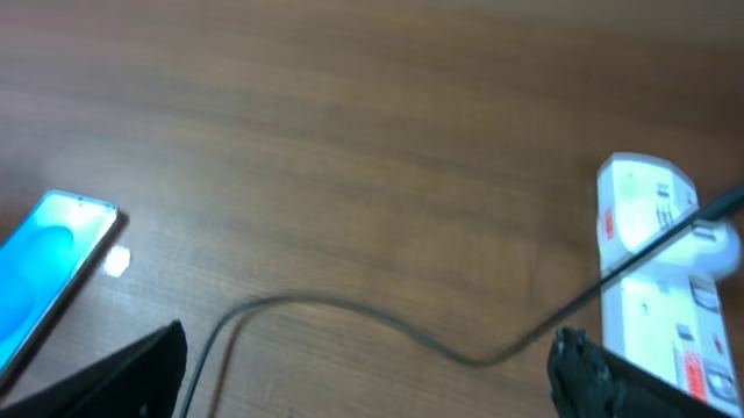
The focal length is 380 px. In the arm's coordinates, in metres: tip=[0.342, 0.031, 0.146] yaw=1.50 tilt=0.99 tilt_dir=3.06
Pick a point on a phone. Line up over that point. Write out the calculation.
Phone: pixel (52, 245)
Going straight down, the gripper lands at: (363, 403)
Offset right in the picture ~ -0.232 m
Offset up in the picture ~ 0.100 m
Picture right, in the arm's axes = (cos(yaw), sin(yaw)) = (cos(1.50), sin(1.50)) = (0.071, 0.997)
Picture up, in the arm's axes = (-sin(yaw), cos(yaw)) = (-0.997, 0.071)
Move = offset right * picture right + offset up * picture up = -0.232 * (0.071, 0.997) + 0.100 * (-0.997, 0.071) = (-0.116, -0.224) m
Goal = tip + move = (0.342, 0.031) + (-0.116, -0.224) = (0.226, -0.193) m
Length of the move = sqrt((-0.116)**2 + (-0.224)**2) = 0.252 m
Lined up before the move (within 0.02 m)? 0.252 >= 0.02, so no
